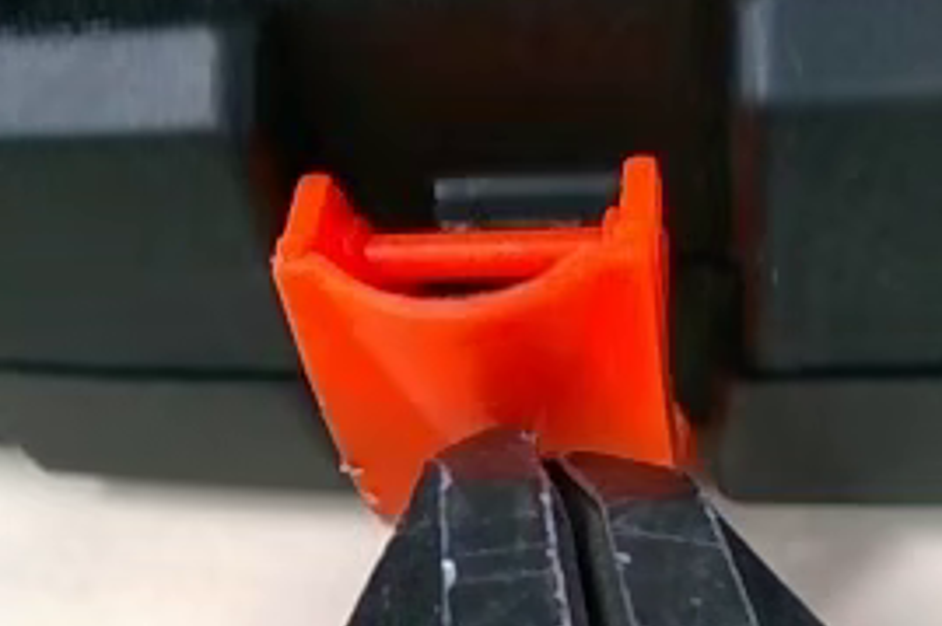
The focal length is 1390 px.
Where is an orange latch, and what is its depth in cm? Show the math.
Location: (474, 313)
Endpoints: (298, 353), (666, 307)
Size in the image = √((666 − 298)² + (353 − 307)²) = 371 px
True size ≈ 3.0 cm
Depth = focal length × true size / size in the image = 1390 × 3.0 / 371 = 11.2 cm
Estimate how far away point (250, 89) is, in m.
0.105
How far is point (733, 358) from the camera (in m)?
0.118
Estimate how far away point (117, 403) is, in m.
0.137
